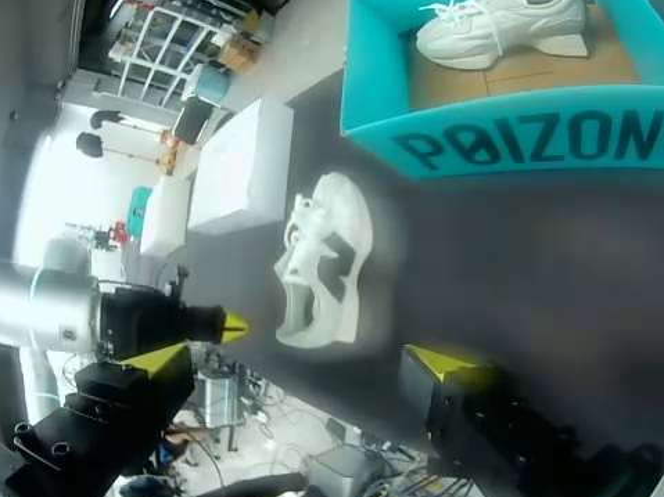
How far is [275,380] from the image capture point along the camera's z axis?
590 mm

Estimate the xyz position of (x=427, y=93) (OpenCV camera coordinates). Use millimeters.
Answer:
(159, -245, 405)

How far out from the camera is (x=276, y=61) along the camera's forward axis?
2.37 metres

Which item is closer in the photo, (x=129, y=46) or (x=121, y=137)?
(x=129, y=46)

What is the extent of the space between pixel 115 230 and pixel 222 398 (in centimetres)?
275.8

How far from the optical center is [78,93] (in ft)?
9.41

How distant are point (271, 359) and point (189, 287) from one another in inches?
23.83

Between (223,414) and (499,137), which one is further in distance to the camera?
(223,414)

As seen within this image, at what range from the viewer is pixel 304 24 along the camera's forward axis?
2.15 m

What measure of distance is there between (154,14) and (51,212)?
310.7cm

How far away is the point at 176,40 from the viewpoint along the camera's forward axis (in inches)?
114.21

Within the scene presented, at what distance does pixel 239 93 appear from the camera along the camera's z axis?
286.8 centimetres

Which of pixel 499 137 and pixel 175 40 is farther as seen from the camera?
pixel 175 40

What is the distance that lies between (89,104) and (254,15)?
10.008 feet

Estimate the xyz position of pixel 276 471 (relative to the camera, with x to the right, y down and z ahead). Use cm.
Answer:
(-34.6, 160.8, 162.9)

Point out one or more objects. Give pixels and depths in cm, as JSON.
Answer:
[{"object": "shoe", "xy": [330, 242], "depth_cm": 44.6}, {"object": "shoebox", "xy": [531, 144], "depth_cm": 23.7}]

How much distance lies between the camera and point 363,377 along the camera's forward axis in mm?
436

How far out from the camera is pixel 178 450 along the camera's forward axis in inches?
72.50
